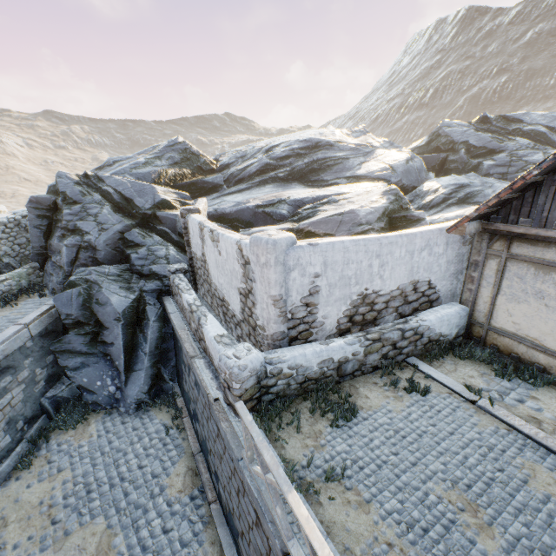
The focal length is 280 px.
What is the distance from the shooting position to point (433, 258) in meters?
6.51

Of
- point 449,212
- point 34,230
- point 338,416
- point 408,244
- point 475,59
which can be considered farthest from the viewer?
point 475,59

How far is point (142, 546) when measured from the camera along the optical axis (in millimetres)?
6195

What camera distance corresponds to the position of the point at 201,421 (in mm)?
7566

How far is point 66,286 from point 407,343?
11710 mm

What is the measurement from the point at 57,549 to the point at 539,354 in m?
11.3

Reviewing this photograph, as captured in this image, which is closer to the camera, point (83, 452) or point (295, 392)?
point (295, 392)

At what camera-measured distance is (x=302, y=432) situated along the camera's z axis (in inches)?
195

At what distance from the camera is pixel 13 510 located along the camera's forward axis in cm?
702

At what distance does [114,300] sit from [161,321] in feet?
5.78

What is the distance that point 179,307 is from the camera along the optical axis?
962 centimetres

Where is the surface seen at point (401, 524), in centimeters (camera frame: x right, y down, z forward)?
(162, 321, 363)

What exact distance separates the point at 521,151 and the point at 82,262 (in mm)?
25725

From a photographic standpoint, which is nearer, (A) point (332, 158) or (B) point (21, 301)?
(B) point (21, 301)

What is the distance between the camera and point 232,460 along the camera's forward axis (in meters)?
5.60

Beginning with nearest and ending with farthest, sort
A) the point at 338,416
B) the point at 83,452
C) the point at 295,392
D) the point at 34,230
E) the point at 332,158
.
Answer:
1. the point at 338,416
2. the point at 295,392
3. the point at 83,452
4. the point at 34,230
5. the point at 332,158

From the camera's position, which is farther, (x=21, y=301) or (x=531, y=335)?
(x=21, y=301)

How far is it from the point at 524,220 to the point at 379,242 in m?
2.63

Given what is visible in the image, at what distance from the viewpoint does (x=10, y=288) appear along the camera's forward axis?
1133cm

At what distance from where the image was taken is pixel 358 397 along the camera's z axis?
5633mm

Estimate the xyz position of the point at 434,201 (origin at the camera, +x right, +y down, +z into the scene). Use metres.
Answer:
(8.59, -4.21, 15.23)

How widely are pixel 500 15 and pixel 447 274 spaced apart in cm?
11954

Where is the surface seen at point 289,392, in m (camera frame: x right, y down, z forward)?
(0.24, 2.31, 5.61)
